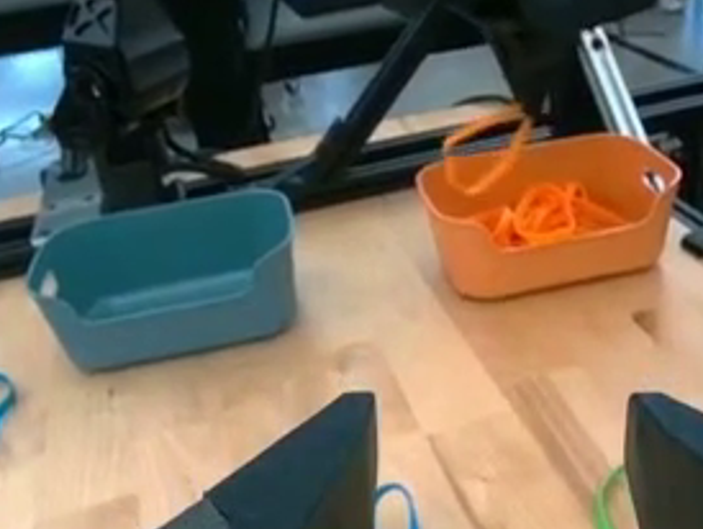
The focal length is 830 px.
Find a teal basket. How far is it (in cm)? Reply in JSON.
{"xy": [157, 281], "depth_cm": 55.4}
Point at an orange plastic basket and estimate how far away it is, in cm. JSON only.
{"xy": [609, 163], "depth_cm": 56.9}
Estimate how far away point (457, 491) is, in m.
0.375
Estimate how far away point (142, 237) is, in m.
0.538
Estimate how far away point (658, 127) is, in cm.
72.1
